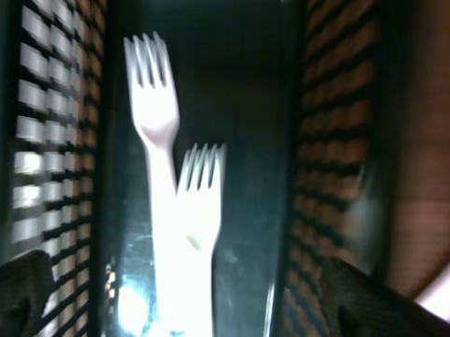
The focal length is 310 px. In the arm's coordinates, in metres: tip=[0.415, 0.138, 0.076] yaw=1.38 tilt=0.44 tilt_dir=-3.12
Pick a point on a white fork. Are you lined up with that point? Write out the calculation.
White fork: at (202, 174)
Where the gripper would land: (197, 230)
Gap right in the image: about 0.002 m
Gap up in the image: about 0.031 m
Image right, in the arm's axes = (cos(yaw), sin(yaw)) = (cos(1.38), sin(1.38)) = (0.190, 0.982)
Image up, in the arm's axes = (-sin(yaw), cos(yaw)) = (-0.982, 0.190)
Move = gap right * image right + gap up * image up = 0.002 * (0.190, 0.982) + 0.031 * (-0.982, 0.190) = (-0.030, 0.008) m
Goal = tip + move = (0.415, 0.138) + (-0.030, 0.008) = (0.385, 0.146) m
Length of the move = sqrt((-0.030)^2 + 0.008^2) = 0.031 m
Lined up (within 0.02 m)? 0.031 >= 0.02, so no
